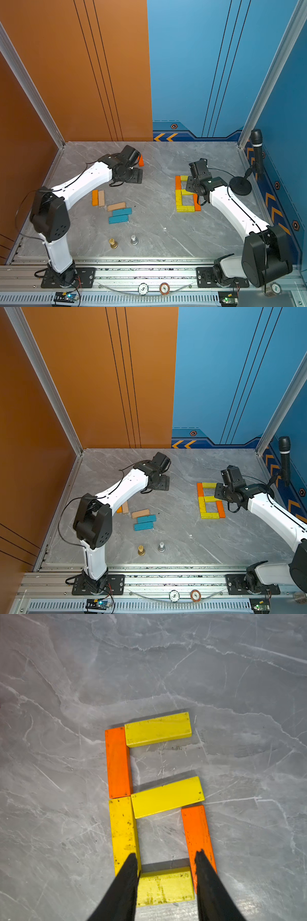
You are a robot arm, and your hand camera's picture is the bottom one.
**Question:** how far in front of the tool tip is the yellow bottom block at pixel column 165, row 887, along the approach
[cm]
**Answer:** 5.7

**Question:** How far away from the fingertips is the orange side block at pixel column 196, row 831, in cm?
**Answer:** 11.9

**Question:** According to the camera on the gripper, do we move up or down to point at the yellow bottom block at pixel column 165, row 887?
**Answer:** down

